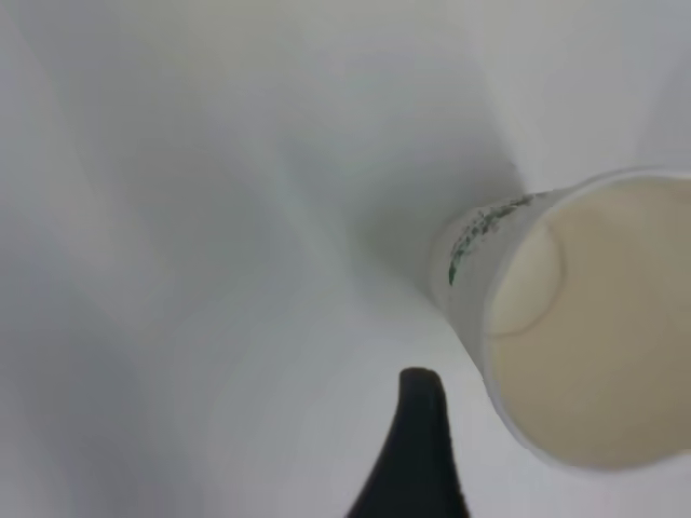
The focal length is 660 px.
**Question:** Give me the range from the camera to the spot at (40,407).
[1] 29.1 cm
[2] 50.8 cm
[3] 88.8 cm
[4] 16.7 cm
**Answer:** 1

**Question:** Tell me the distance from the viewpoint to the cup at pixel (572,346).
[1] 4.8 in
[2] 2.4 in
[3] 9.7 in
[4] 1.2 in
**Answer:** 3

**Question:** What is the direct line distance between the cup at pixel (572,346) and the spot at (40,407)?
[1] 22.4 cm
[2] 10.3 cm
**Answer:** 1

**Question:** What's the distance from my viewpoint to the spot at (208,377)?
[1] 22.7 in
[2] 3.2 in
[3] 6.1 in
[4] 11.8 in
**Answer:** 4

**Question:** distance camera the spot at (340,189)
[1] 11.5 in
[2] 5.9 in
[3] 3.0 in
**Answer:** 1

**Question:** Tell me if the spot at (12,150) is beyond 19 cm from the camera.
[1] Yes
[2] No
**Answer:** 1

